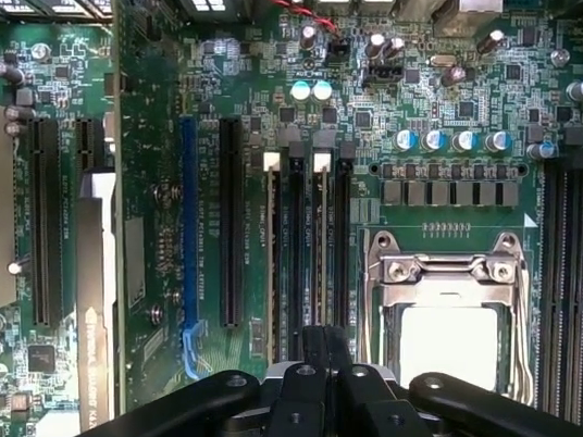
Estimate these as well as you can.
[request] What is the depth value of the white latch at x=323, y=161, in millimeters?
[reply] 173 millimeters
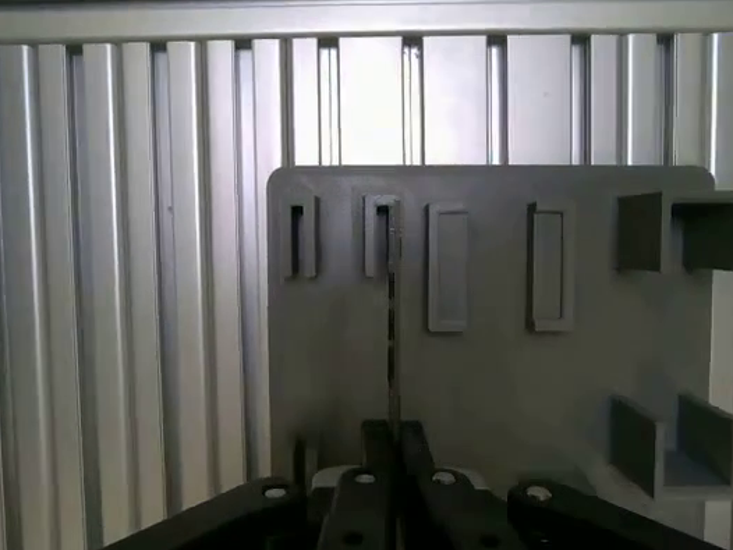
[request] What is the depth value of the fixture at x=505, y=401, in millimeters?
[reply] 258 millimeters
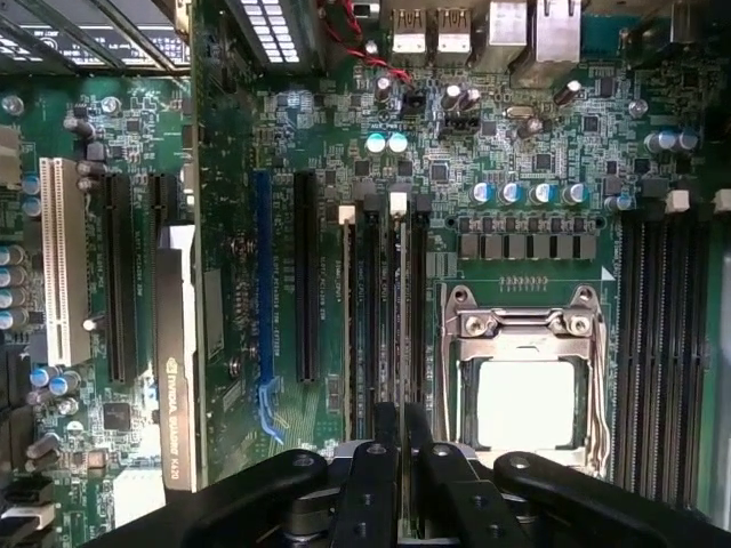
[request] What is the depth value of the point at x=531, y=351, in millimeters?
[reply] 196 millimeters
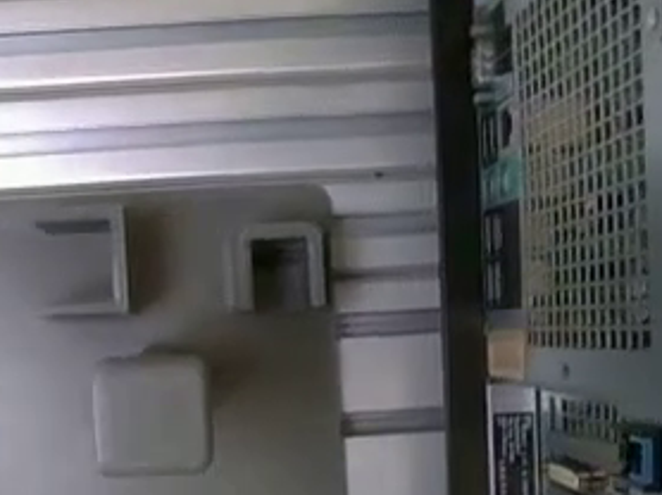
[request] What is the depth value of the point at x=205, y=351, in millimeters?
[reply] 361 millimeters
